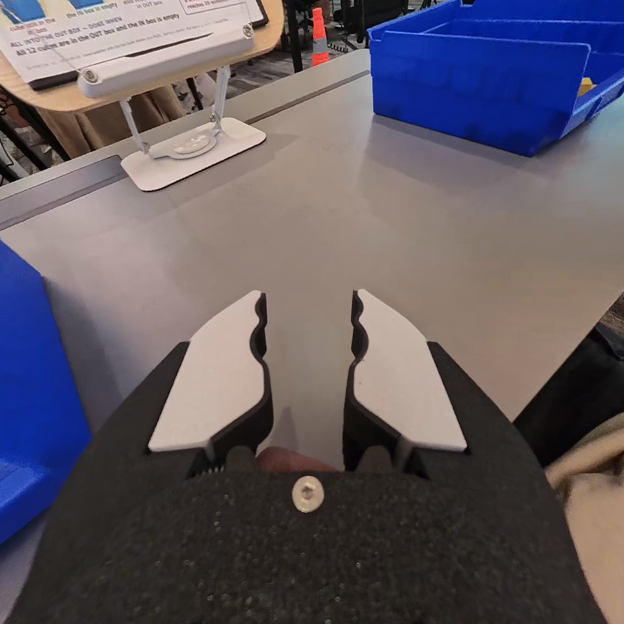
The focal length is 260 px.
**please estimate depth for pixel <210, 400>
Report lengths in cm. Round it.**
7 cm, roughly.

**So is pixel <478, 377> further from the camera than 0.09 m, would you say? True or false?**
True.

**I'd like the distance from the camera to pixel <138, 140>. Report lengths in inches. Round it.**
Around 16 in.

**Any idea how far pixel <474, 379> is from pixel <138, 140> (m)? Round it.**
About 0.54 m.

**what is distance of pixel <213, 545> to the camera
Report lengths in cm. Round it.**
Looks like 4 cm.

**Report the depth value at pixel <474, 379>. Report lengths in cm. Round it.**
Maybe 18 cm.

